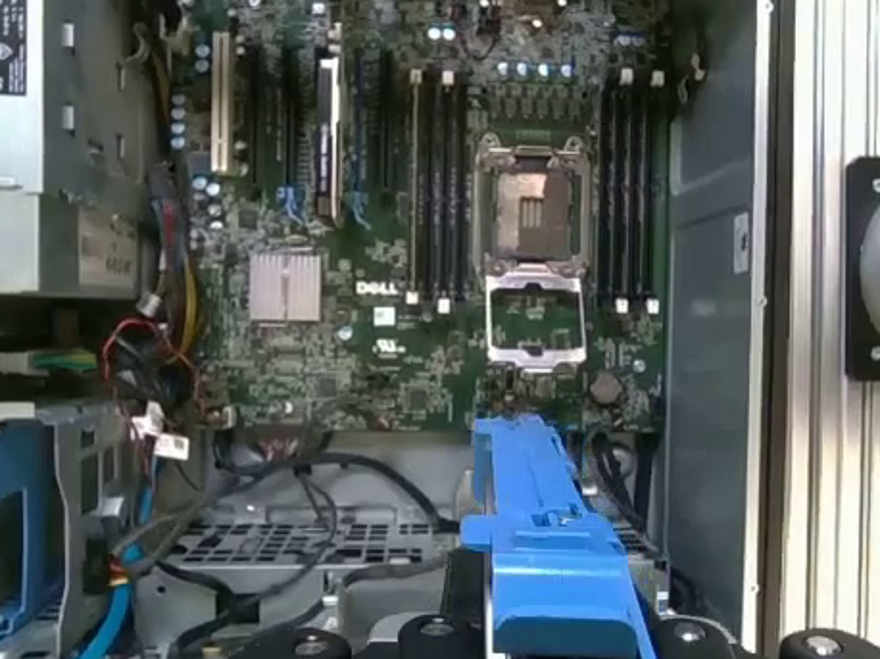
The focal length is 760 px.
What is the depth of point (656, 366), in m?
0.516
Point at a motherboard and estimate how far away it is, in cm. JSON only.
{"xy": [425, 170], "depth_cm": 49.3}
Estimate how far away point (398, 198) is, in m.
0.495
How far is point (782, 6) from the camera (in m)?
0.363
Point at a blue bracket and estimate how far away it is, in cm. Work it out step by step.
Position in the image: (562, 579)
Edges: (492, 612), (632, 586)
Size in the image = √((632 − 492)² + (612 − 586)²) = 142 px
Physical size ≈ 2.1 cm
Depth = focal length × physical size ÷ size in the image = 760 × 2.1 ÷ 142 = 11.2 cm
